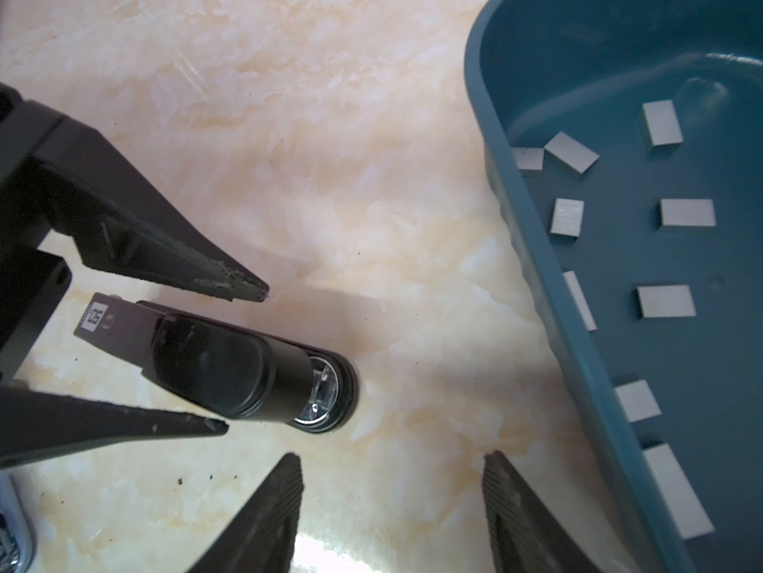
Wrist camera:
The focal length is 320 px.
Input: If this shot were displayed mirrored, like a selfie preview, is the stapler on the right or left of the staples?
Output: right
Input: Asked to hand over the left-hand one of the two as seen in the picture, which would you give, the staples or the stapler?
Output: the stapler
